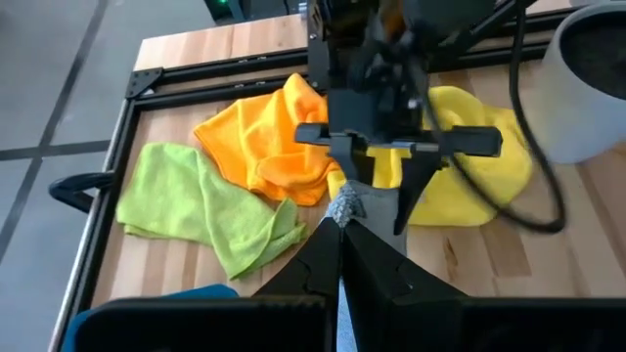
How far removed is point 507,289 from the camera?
345 millimetres

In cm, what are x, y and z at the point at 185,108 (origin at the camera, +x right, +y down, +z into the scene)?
(-21.7, -11.8, 52.6)

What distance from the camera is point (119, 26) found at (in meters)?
2.06

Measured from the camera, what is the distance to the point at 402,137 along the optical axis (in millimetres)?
259

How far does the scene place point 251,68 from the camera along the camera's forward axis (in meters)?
0.53

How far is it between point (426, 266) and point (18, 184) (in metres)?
2.10

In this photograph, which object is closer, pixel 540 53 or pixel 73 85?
pixel 540 53

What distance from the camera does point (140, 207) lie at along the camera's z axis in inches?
17.49

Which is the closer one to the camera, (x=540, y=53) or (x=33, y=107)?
(x=540, y=53)

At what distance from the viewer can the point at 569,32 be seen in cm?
32.1

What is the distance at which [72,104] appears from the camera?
1.81 meters

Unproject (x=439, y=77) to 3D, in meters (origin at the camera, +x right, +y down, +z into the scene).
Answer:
(0.188, -0.153, 0.477)

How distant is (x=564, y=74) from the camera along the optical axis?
0.970ft

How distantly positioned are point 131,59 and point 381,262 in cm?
227.0

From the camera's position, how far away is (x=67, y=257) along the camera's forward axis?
55.40 inches

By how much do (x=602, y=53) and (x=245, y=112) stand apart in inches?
16.74

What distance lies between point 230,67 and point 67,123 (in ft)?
5.75

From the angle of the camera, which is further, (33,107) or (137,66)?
(33,107)

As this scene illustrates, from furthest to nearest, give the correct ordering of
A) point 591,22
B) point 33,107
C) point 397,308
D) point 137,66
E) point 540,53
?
point 33,107
point 137,66
point 540,53
point 591,22
point 397,308

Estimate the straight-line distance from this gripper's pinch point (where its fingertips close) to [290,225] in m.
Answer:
0.29

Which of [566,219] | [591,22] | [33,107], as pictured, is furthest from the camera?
[33,107]

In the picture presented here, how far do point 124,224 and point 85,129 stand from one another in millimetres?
1638

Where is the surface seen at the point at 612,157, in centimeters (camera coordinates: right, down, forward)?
(36.4, -2.6, 38.4)

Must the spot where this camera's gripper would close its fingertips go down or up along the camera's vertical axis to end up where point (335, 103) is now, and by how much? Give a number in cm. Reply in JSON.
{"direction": "up", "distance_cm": 7.9}

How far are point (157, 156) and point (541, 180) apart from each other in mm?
524

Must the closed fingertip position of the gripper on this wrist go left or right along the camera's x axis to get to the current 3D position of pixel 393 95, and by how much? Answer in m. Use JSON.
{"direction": "right", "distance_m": 0.049}

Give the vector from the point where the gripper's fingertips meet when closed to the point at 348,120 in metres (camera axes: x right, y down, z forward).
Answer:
(0.016, -0.065, 0.141)
